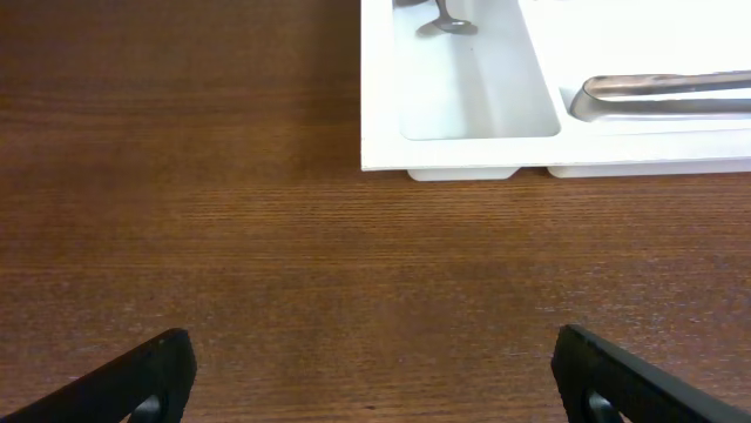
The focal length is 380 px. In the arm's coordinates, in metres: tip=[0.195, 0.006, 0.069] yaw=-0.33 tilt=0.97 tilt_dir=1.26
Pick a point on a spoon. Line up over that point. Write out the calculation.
Spoon: at (452, 25)
Going straight down, the gripper lands at: (377, 380)
Offset right in the picture ≈ 0.053 m
Offset up in the picture ≈ 0.237 m
Picture right, in the arm's axes = (cos(yaw), sin(yaw)) = (cos(-0.33), sin(-0.33)) = (0.946, -0.324)
Picture up, in the arm's axes = (-sin(yaw), cos(yaw)) = (0.324, 0.946)
Move = offset right · picture right + offset up · picture up = 0.053 · (0.946, -0.324) + 0.237 · (0.324, 0.946) = (0.127, 0.207) m
Target = tip + move = (0.195, 0.006) + (0.127, 0.207) = (0.322, 0.213) m
Length of the move = √(0.127² + 0.207²) = 0.243 m
Lined up already (within 0.02 m)? 0.243 ≥ 0.02, so no
